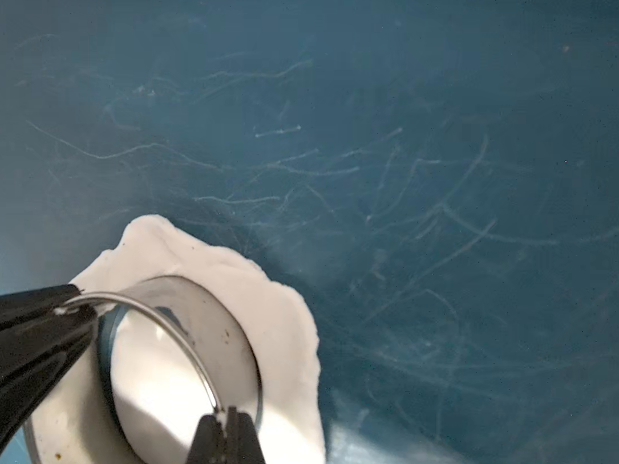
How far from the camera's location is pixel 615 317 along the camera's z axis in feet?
0.353

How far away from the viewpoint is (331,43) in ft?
0.362

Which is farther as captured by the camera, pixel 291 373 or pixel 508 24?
pixel 291 373

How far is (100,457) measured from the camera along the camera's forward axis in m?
0.127

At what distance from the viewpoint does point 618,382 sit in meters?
0.109

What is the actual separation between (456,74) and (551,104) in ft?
0.071

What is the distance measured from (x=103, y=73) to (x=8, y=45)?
5.2 cm

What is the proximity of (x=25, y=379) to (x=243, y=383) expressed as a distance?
0.066 meters

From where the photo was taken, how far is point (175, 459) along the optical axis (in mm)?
132

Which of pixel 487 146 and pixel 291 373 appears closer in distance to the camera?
pixel 487 146

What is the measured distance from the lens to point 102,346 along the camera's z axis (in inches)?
5.24

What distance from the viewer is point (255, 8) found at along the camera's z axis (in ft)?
0.370

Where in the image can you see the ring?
(215, 337)

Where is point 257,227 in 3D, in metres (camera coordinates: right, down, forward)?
(-0.018, -0.001, 0.121)

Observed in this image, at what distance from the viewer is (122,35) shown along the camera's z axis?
4.80 inches

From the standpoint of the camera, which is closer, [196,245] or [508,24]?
[508,24]

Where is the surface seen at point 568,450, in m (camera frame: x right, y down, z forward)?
(0.061, 0.050, 0.113)

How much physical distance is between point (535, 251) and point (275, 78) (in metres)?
0.080
